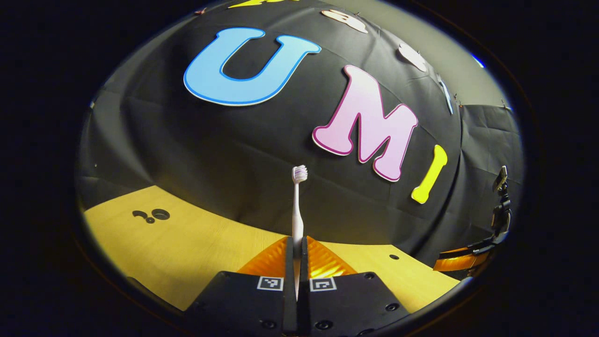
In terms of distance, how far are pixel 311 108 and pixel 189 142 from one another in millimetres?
297

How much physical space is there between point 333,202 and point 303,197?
0.296 feet

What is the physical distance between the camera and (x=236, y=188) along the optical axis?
1.112 ft

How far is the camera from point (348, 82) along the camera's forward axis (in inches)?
12.04

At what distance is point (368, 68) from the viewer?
1.020 ft

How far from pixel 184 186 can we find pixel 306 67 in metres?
0.461

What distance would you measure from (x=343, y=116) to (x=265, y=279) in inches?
14.37

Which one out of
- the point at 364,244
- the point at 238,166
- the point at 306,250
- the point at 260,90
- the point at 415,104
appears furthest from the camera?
the point at 364,244

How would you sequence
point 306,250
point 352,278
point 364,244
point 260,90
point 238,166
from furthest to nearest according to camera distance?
point 364,244 > point 238,166 > point 260,90 > point 306,250 > point 352,278

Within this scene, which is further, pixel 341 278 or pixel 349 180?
pixel 349 180

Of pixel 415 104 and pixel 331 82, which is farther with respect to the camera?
pixel 415 104

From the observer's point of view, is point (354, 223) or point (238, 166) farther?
point (354, 223)

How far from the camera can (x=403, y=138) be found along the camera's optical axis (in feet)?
1.252

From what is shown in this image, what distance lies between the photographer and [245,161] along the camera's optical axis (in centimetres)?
32.0

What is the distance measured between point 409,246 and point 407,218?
323 millimetres

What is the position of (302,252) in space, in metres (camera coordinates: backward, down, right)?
(-0.104, 0.072, 0.003)

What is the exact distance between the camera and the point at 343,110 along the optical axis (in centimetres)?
32.2

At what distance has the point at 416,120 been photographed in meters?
0.387

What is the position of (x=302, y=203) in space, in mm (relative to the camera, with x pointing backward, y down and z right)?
(-380, 92, 10)

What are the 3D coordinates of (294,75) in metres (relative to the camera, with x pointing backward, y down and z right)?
(-0.277, -0.251, -0.008)

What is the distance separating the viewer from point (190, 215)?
311mm

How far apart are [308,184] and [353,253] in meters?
0.337

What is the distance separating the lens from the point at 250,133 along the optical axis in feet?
0.988
